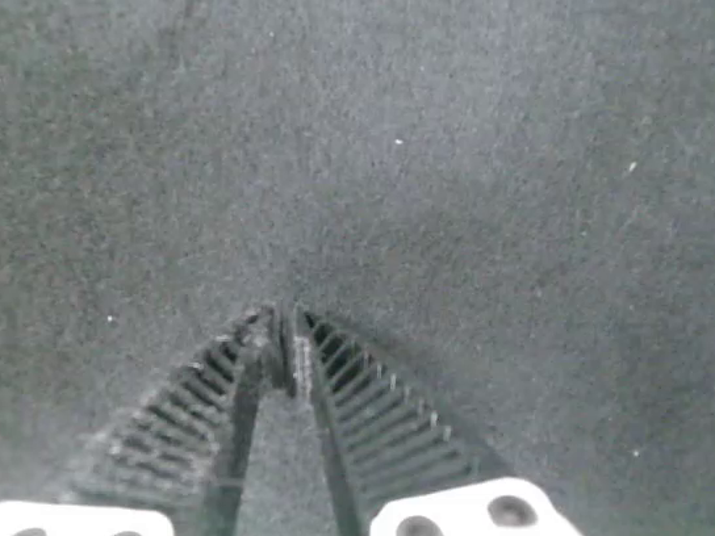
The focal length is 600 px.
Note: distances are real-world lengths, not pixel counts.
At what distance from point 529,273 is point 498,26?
5.1 cm

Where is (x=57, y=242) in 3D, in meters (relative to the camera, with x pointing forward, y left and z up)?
(0.121, 0.062, 0.005)

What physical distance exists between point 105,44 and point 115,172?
2.5 centimetres

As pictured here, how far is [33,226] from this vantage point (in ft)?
0.392

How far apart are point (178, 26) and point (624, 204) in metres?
0.098

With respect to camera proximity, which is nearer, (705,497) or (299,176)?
(299,176)

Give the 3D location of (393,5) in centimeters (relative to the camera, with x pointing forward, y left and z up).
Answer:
(11.5, -0.7, 5.1)

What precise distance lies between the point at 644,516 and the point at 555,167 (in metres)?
0.085

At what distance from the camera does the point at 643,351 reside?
136mm

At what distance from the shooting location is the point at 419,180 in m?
0.124

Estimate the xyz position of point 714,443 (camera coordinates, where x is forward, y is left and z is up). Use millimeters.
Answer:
(142, -81, -40)

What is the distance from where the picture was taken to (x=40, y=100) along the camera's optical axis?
0.114 metres

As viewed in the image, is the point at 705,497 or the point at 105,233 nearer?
the point at 105,233

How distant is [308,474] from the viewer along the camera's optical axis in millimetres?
136

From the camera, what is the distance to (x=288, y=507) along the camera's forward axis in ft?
0.450

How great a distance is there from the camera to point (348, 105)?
0.119m

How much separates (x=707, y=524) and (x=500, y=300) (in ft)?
0.249

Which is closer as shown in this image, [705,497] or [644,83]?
[644,83]

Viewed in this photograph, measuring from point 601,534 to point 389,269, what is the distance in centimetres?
8.1

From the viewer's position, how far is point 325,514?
13.8cm

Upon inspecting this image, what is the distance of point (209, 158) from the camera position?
119mm
